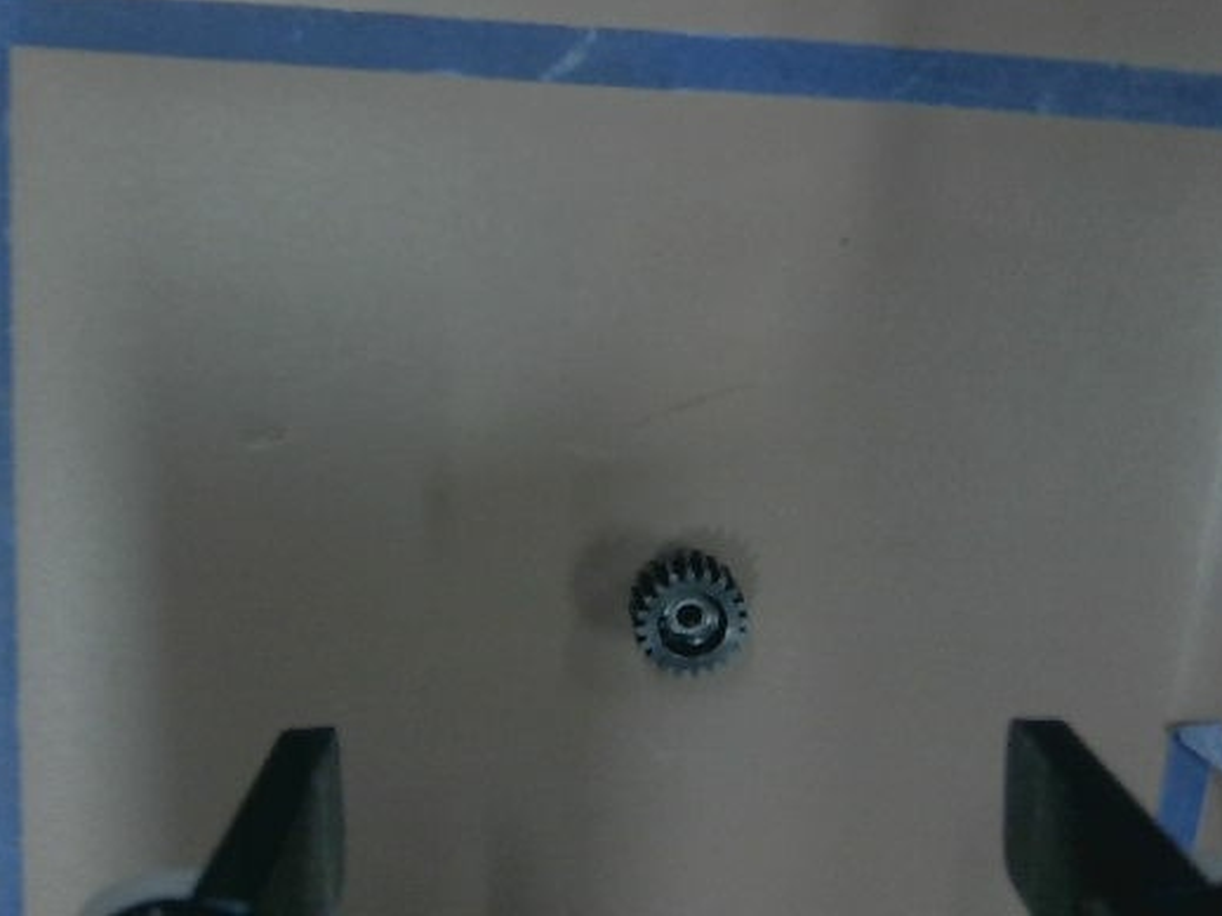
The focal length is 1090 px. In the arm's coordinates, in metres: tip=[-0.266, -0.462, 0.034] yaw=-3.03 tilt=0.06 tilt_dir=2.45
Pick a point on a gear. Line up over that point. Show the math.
Gear: at (686, 608)
Spot straight below the gripper: (636, 616)
Offset right in the image: about 0.010 m
Offset up in the image: about 0.001 m
Image right, in the arm's axes = (cos(yaw), sin(yaw)) = (cos(-3.03), sin(-3.03)) = (-0.994, -0.111)
Image up, in the arm's axes = (-sin(yaw), cos(yaw)) = (0.111, -0.994)
Move = offset right * image right + offset up * image up = 0.010 * (-0.994, -0.111) + 0.001 * (0.111, -0.994) = (-0.010, -0.002) m
New position = tip + move = (-0.266, -0.462) + (-0.010, -0.002) = (-0.276, -0.464) m
Length of the move = sqrt((-0.010)^2 + (-0.002)^2) = 0.010 m
Already lined up (within 0.02 m)? 0.010 < 0.02, so yes
